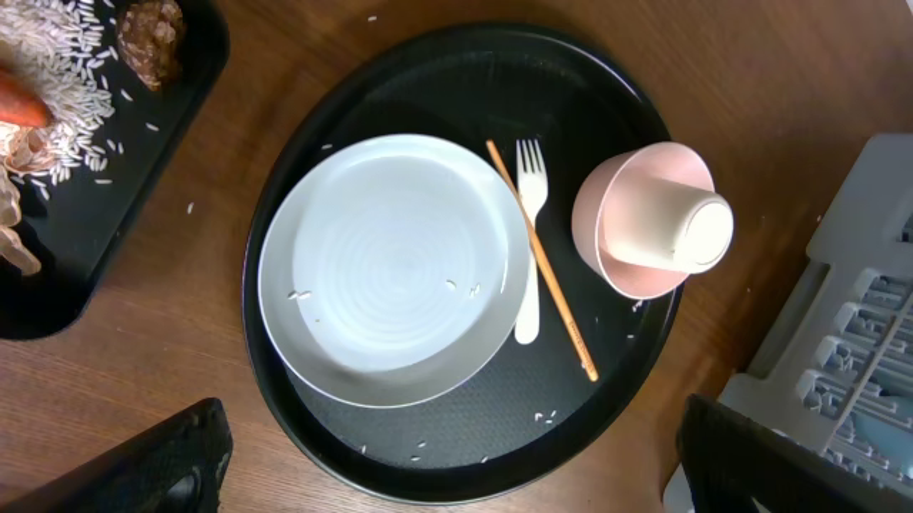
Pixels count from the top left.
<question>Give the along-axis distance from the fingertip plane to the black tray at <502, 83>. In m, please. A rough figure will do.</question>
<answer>0.28</answer>
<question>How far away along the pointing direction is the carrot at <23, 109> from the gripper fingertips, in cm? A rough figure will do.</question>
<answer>16</answer>
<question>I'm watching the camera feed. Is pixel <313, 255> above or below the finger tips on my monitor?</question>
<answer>Above.</answer>
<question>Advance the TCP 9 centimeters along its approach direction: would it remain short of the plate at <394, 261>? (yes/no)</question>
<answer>Yes.</answer>
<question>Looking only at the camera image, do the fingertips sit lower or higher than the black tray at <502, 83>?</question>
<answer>Lower.</answer>
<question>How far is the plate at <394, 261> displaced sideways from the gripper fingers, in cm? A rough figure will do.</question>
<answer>left: 4</answer>
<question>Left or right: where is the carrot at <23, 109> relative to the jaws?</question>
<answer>left</answer>
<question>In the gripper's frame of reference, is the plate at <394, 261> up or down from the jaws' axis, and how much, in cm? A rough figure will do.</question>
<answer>down: 7</answer>
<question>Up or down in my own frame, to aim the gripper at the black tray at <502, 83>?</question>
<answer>up</answer>
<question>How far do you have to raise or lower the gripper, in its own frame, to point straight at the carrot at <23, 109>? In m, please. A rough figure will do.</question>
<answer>up: 0.04</answer>
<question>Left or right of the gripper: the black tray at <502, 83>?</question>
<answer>right</answer>
